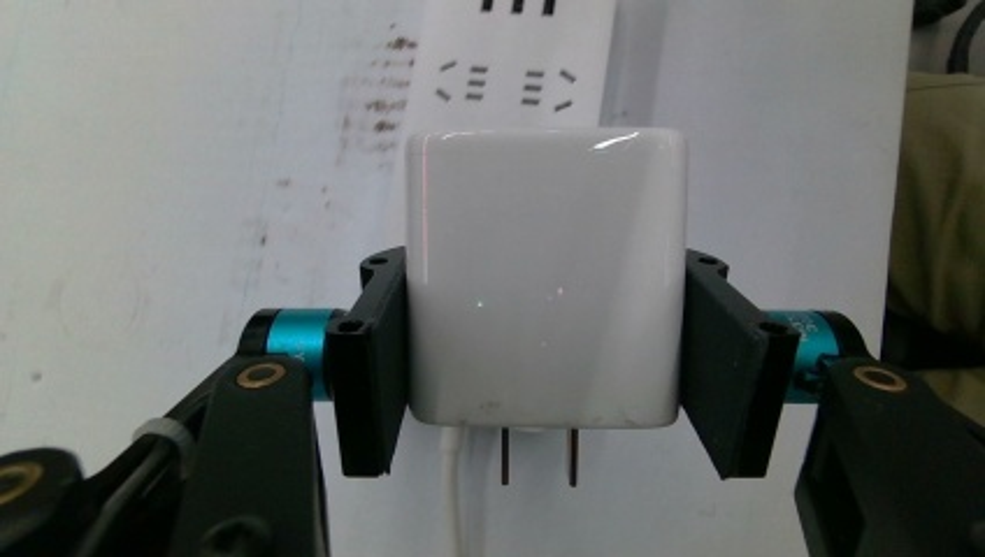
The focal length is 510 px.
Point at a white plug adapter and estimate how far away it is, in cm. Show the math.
Position in the image: (544, 207)
Endpoints: (545, 131), (545, 425)
Size in the image = 425 - 131 = 294 px
Actual size ≈ 5.2 cm
Depth = focal length × actual size / size in the image = 510 × 5.2 / 294 = 9.0 cm
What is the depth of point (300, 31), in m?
0.270
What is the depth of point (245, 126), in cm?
26.9
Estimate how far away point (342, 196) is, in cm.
25.6
